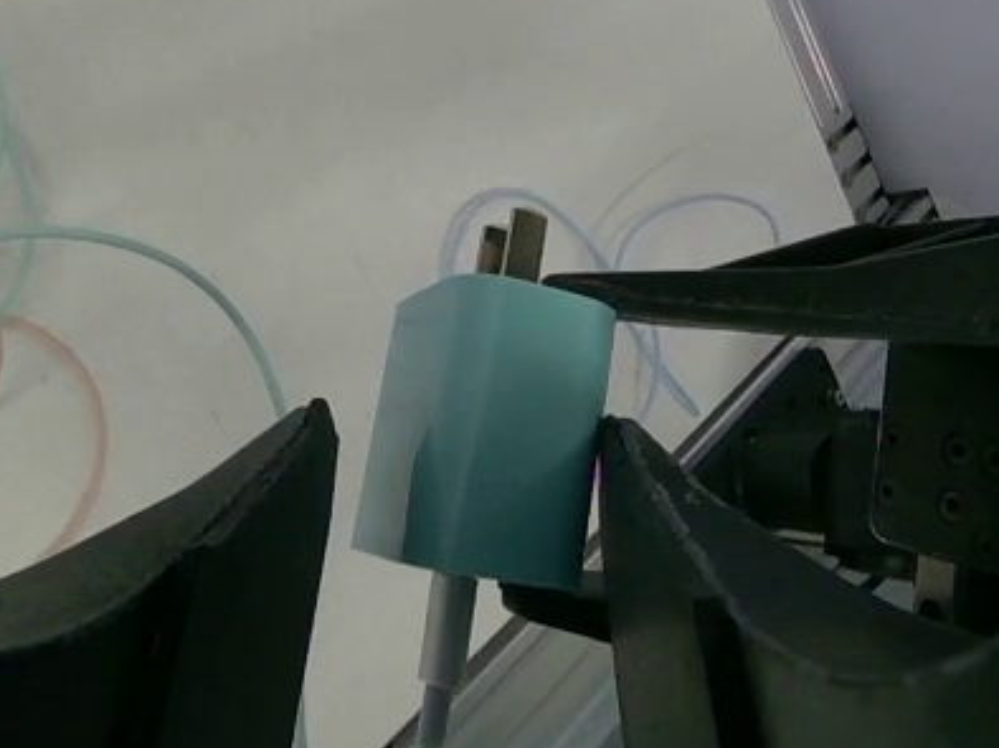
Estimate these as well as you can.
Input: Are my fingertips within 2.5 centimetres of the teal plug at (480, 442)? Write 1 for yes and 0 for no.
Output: 1
